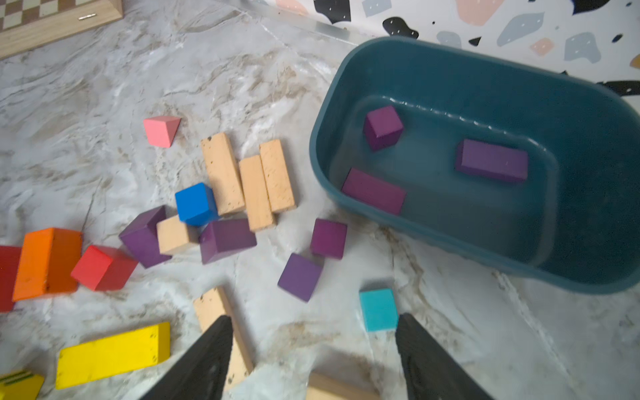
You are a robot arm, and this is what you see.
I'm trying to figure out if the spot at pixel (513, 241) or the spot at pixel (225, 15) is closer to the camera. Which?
spot at pixel (513, 241)
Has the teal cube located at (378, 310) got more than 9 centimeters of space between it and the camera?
Yes.
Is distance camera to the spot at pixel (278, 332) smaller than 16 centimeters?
No.
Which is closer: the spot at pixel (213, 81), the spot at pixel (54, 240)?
spot at pixel (54, 240)
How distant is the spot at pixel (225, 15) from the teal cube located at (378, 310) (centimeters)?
41.3
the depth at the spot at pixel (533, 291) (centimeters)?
20.3
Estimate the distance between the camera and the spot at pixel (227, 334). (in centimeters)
9.0
